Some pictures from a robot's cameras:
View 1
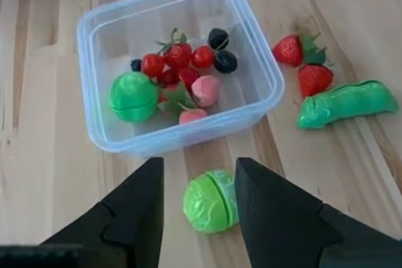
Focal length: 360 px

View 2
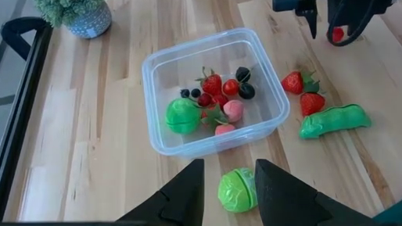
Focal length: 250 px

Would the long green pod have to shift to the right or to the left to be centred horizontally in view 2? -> Left
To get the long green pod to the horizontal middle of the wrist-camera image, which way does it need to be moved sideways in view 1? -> Left
